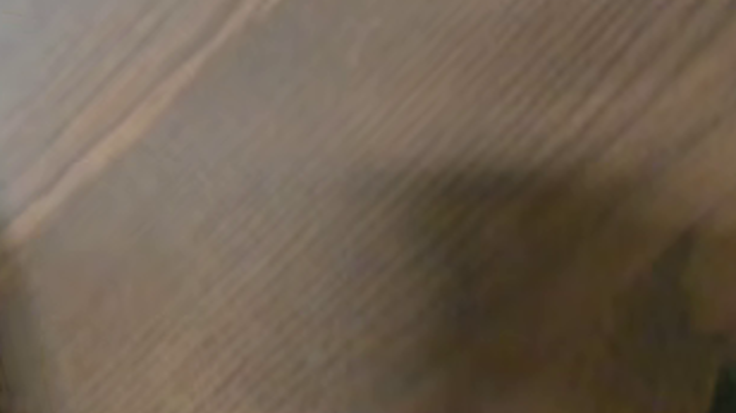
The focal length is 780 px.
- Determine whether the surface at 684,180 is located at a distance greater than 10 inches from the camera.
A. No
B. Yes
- A
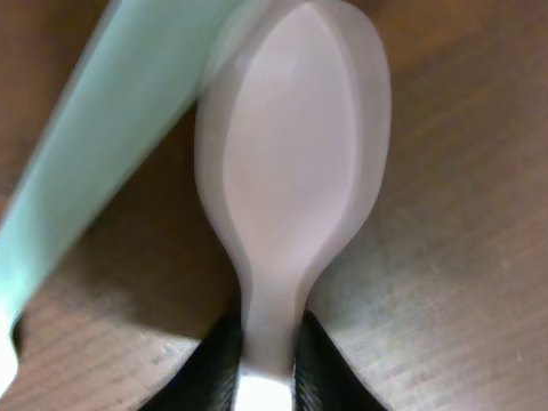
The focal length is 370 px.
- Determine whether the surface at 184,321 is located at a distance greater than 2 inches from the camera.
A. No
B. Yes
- B
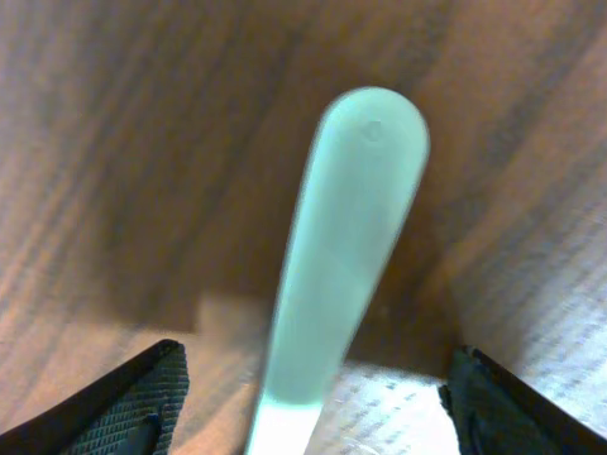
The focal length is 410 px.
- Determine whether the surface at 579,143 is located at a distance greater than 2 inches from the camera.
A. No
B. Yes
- B
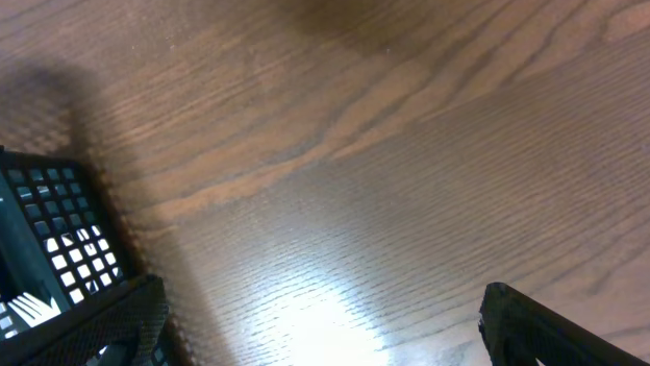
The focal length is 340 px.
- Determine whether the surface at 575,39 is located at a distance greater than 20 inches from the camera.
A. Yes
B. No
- B
